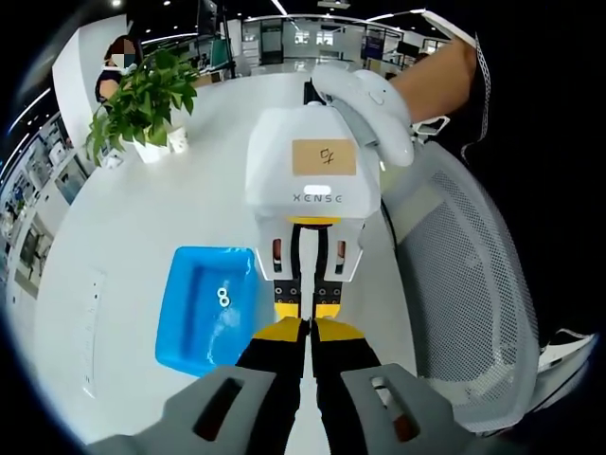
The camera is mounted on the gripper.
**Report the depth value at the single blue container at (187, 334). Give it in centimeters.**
21.6 cm

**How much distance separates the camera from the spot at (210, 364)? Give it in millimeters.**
194 mm

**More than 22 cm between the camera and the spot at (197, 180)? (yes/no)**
yes

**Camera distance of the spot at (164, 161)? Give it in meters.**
0.472 m

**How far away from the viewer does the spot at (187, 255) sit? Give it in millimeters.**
251 mm

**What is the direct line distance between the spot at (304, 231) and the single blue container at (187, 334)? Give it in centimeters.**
24.5 cm

